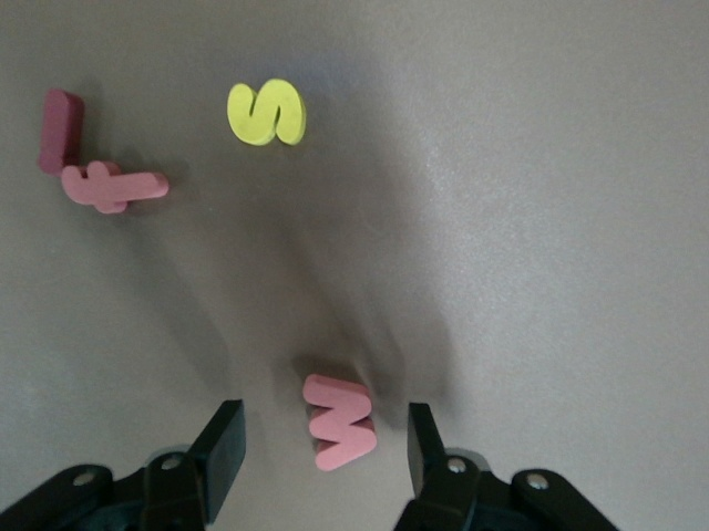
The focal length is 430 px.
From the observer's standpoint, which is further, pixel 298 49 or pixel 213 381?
pixel 213 381

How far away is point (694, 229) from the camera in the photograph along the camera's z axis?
6.01 inches

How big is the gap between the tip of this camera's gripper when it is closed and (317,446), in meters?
0.014

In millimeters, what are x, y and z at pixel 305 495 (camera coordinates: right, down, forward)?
(-21, 93, 173)

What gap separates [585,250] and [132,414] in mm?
184

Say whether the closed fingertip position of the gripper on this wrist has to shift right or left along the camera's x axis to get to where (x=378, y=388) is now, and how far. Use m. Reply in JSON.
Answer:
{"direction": "right", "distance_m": 0.019}

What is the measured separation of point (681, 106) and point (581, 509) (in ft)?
0.444

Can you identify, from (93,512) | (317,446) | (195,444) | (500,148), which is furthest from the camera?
(317,446)

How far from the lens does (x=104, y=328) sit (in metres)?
0.163

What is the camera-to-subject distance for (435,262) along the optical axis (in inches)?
6.15

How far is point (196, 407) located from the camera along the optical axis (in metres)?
0.167

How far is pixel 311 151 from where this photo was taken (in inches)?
5.92

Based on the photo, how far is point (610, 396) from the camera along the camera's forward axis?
0.164m

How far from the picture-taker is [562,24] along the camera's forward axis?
0.142 m

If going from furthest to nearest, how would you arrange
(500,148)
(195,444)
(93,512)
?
(500,148)
(195,444)
(93,512)

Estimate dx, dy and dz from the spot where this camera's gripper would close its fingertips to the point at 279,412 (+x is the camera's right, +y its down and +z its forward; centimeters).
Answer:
(-2.0, -0.3, 0.3)

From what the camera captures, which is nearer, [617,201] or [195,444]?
[195,444]

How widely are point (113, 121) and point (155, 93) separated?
0.060 ft

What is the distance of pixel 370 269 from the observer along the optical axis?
0.157 metres

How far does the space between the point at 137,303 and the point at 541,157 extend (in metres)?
0.157

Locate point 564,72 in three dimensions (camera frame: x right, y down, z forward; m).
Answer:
(0.070, -0.066, 0.144)

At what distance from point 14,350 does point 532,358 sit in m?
0.199

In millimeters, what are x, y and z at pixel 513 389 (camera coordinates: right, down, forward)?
(60, 47, 164)

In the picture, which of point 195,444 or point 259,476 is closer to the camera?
point 195,444

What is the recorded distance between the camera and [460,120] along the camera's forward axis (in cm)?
14.8

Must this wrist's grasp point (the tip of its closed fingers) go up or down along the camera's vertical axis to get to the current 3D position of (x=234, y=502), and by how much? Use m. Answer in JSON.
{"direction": "down", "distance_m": 0.037}
